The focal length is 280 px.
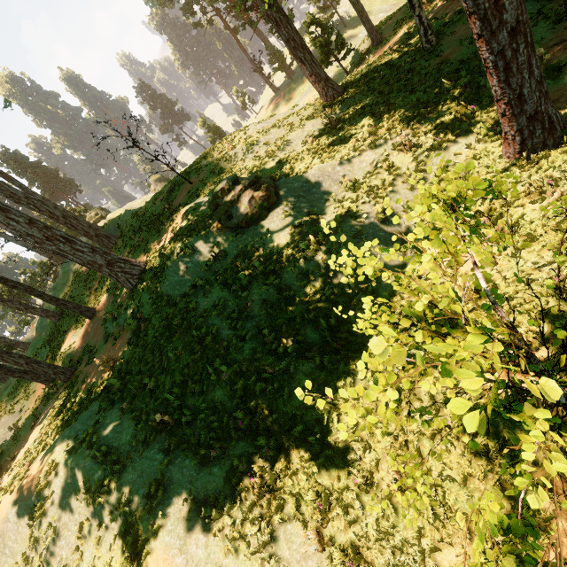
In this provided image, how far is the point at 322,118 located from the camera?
16453mm

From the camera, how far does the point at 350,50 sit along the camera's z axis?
25391 mm

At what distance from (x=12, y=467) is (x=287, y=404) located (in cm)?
1516

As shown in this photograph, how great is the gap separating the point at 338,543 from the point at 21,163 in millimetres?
83780

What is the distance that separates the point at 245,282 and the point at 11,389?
3260 cm

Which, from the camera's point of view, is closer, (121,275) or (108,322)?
(121,275)

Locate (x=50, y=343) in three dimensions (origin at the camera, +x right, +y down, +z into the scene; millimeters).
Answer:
(-23365, 5985, 28375)

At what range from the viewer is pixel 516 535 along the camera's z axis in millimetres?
2430

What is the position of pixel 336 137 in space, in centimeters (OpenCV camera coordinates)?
(246, -680, 1323)

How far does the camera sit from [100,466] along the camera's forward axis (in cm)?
890

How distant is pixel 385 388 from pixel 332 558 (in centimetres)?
559

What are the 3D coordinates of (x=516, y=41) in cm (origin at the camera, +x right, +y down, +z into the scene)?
(495, -516, 604)

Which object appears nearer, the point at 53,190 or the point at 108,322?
the point at 108,322

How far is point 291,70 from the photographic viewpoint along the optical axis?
49.8 meters

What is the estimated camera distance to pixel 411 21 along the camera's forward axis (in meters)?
20.7

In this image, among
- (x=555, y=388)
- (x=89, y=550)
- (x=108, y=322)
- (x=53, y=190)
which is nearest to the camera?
(x=555, y=388)

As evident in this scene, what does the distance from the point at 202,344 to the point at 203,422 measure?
255 cm

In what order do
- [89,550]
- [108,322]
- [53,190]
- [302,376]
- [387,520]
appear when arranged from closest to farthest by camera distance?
[387,520]
[302,376]
[89,550]
[108,322]
[53,190]

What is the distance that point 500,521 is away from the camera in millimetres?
2492

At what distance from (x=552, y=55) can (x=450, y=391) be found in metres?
12.6

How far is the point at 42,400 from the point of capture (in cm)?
1998

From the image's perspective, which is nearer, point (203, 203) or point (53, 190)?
point (203, 203)

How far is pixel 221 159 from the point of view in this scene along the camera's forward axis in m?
18.1
